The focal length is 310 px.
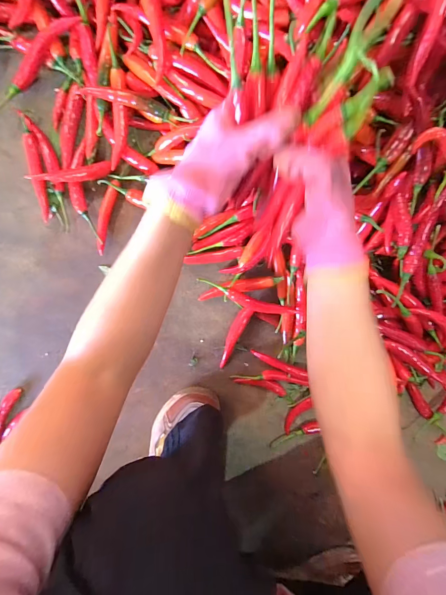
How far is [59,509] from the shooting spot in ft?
0.59

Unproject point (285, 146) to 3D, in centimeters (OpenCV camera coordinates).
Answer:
(5.5, -13.5, 27.6)

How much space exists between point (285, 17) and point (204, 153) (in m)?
0.22

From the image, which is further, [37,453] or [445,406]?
[445,406]

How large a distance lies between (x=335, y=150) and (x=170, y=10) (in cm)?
31.6

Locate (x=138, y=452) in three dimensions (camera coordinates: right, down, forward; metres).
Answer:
(-0.145, 0.264, 0.529)

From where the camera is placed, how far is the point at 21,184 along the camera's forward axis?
1.517ft

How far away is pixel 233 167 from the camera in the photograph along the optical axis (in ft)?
0.88

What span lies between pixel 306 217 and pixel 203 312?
26.5 cm

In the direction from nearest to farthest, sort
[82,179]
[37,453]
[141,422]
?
1. [37,453]
2. [82,179]
3. [141,422]

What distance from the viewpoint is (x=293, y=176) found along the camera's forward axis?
0.28 m

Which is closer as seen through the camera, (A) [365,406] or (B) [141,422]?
(A) [365,406]

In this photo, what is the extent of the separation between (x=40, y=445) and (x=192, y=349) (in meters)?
0.31

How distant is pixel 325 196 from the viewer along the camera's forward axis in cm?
26.8

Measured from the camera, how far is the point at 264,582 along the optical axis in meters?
0.52

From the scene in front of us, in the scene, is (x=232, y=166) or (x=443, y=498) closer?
(x=232, y=166)

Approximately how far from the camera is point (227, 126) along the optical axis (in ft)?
0.89

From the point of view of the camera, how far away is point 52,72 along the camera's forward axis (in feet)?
1.50

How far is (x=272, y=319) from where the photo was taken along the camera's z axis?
499mm

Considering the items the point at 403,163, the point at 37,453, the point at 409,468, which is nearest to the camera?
the point at 37,453

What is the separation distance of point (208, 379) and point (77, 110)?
1.481 ft

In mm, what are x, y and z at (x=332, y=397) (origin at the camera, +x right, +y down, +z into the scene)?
(104, 95, 293)

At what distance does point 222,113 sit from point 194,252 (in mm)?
231
